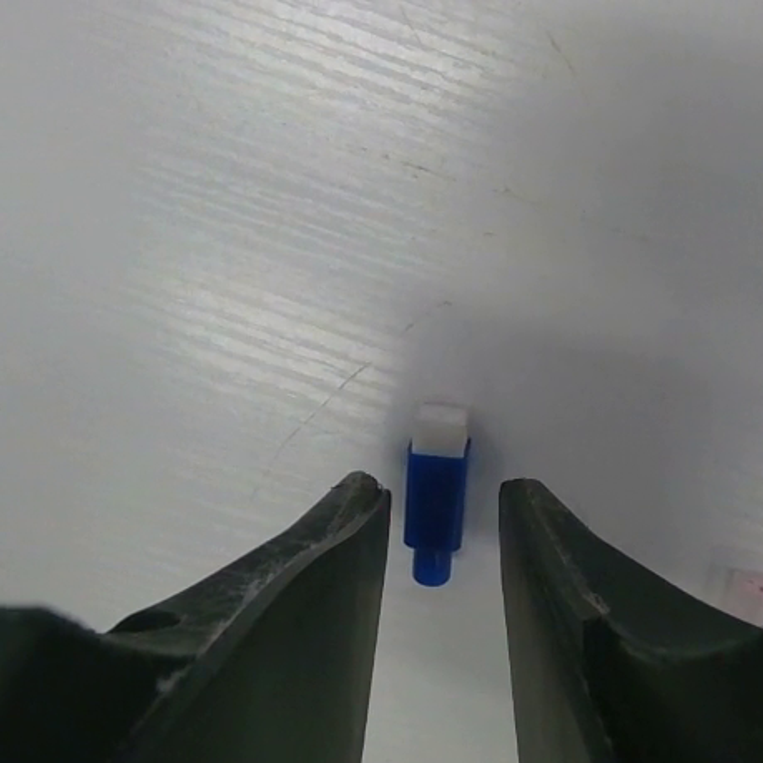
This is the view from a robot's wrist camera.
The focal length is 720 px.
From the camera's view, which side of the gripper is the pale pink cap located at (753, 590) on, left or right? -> right
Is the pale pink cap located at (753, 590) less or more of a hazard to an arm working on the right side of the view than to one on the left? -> more
